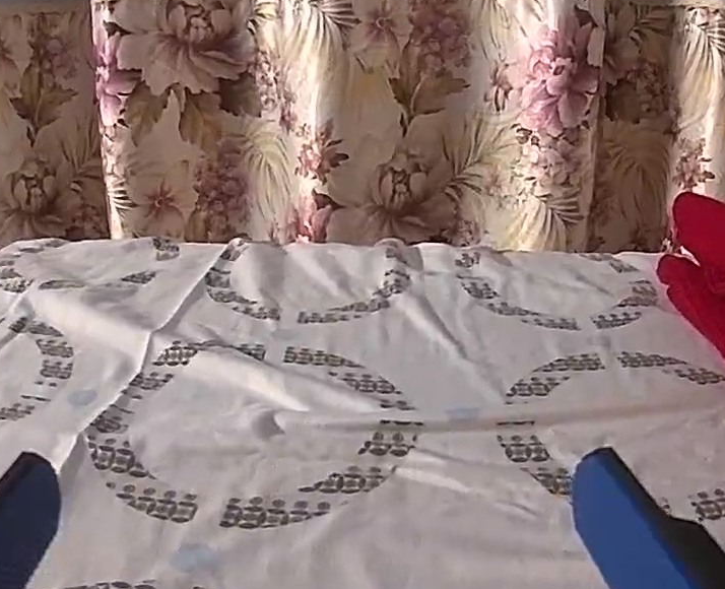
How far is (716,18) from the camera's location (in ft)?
1.740

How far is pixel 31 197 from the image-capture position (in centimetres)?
70.3

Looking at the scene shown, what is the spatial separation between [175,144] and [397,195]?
26.7 cm

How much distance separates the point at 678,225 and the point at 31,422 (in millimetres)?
420

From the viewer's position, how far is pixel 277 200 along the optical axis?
28.20 inches

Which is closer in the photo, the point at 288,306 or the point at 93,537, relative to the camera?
the point at 93,537

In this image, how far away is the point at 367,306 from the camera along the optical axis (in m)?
0.435

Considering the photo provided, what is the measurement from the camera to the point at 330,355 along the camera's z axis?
1.214ft

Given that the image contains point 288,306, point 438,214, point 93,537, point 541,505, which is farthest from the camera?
point 438,214

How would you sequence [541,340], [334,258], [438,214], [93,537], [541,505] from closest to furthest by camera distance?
[93,537], [541,505], [541,340], [334,258], [438,214]

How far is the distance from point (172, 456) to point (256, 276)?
0.717 ft

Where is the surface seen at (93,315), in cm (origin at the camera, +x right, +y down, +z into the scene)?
(-18.3, 1.5, 39.9)

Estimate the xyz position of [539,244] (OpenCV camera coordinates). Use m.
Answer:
(0.188, -0.052, 0.642)

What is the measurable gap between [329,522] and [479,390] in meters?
0.128

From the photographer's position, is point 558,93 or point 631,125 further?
point 631,125

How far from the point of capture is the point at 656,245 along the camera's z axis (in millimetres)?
710

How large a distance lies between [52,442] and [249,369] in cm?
11.7

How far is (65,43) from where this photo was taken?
2.253ft

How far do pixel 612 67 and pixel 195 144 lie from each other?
0.510 m

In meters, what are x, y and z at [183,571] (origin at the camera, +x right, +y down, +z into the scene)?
(-0.066, 0.106, 0.213)

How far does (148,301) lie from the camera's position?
437 millimetres

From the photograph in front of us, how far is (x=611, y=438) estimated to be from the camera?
291mm
